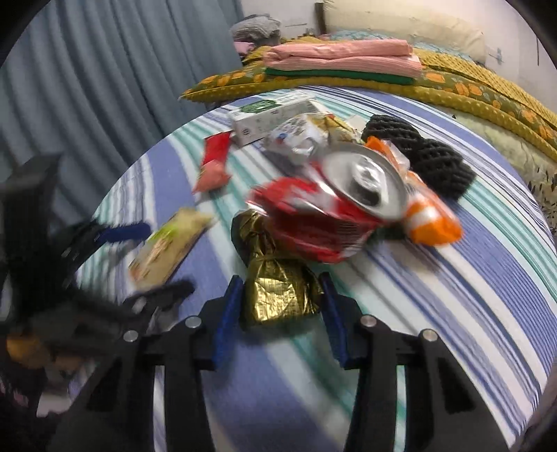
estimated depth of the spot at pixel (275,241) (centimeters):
12
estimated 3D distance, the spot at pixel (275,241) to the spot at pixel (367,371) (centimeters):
8
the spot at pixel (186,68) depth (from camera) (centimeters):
114
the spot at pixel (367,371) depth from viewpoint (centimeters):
5
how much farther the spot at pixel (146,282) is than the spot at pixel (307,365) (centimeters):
3
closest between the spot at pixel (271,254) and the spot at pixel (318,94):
spot at pixel (271,254)
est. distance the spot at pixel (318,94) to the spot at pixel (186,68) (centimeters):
144
